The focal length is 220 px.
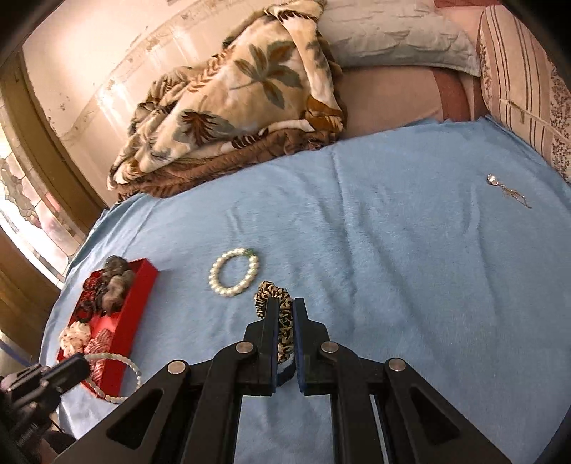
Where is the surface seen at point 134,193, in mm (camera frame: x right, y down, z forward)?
(-524, -190, 634)

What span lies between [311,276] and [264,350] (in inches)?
5.92

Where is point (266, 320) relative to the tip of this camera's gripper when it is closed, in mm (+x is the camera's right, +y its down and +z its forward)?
(-8, -2, -29)

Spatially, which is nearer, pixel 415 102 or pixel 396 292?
pixel 396 292

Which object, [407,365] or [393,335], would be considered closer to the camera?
[407,365]

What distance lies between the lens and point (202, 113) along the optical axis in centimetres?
37.8

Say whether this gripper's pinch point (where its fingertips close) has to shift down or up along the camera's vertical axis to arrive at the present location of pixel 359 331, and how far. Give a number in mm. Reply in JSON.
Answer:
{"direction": "down", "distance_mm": 35}

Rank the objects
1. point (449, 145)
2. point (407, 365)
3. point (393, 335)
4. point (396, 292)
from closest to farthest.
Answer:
point (407, 365) → point (393, 335) → point (396, 292) → point (449, 145)

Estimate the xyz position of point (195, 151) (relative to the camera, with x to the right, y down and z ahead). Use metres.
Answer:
(-0.203, -0.224, 0.450)

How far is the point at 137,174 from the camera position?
19.97 inches

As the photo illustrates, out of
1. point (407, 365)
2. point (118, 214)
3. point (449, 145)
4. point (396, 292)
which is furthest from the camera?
point (118, 214)

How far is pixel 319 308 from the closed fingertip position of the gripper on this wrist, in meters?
0.08

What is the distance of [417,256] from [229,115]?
411mm

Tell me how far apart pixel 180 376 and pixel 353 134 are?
501 mm

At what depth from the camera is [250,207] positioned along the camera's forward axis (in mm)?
350

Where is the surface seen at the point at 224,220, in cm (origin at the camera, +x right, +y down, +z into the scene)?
(-9.5, -4.4, 35.4)

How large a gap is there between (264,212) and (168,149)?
1.063ft

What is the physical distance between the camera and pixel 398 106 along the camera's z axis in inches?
14.10

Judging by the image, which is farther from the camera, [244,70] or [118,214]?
[118,214]

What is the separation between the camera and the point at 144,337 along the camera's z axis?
245 mm

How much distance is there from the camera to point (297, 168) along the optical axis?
1.264 ft

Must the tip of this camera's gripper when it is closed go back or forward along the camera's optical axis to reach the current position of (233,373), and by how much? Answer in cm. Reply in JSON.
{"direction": "back", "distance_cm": 6.4}

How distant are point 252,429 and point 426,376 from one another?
0.15 m

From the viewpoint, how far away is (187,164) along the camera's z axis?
1.597 ft

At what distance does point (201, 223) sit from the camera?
0.38 m

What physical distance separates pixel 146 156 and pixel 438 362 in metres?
0.68

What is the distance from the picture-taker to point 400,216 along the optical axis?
0.750ft
